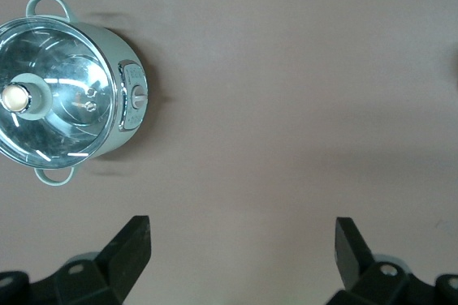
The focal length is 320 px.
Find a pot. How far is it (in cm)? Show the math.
Location: (75, 88)
Edges: (11, 158), (103, 28)
Size in the image = √((103 - 11)² + (158 - 28)²) = 159 px
Real size ≈ 25.9 cm
Depth = focal length · real size / size in the image = 320 · 25.9 / 159 = 52.1 cm
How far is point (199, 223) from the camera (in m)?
0.653
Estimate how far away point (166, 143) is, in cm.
63.3
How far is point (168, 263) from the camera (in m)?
0.670
